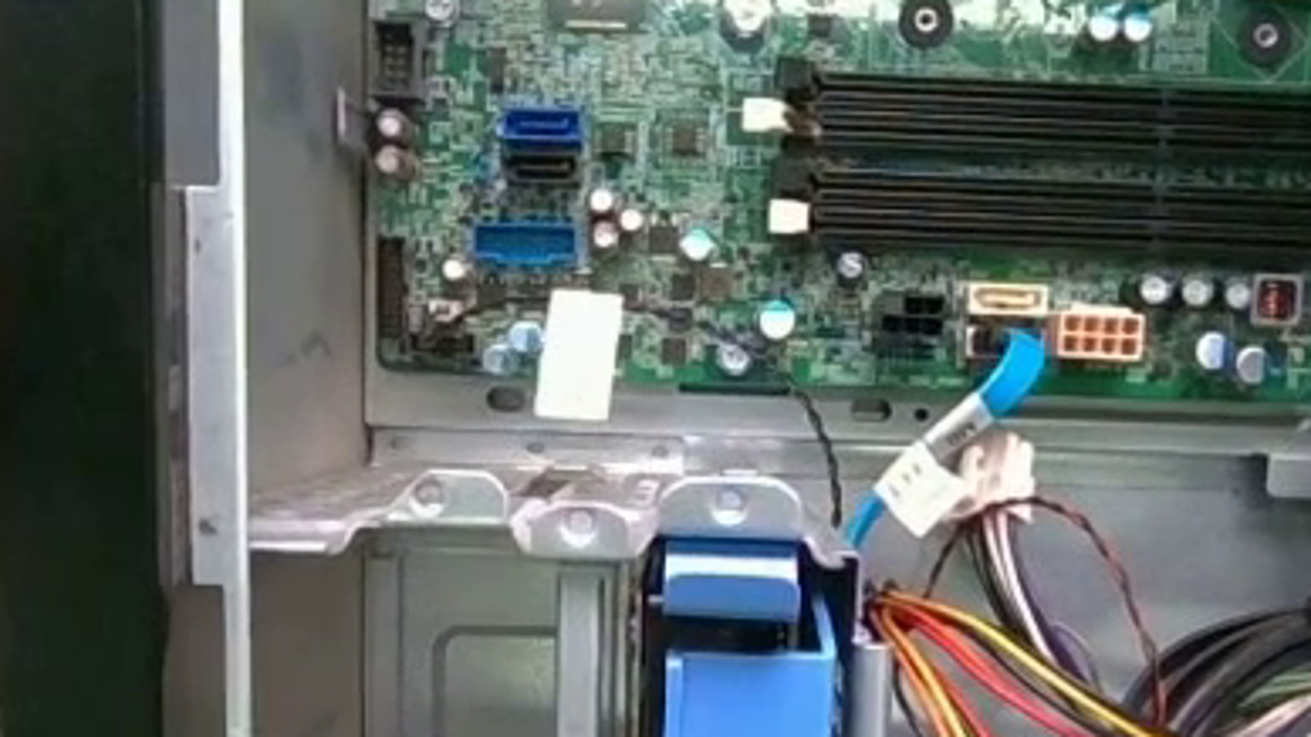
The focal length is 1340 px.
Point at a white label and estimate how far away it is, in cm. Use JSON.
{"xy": [579, 319], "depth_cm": 24.1}
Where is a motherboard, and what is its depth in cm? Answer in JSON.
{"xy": [836, 42], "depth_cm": 29.1}
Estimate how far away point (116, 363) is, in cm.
14.4
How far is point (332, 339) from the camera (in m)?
0.28
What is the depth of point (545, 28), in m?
0.29
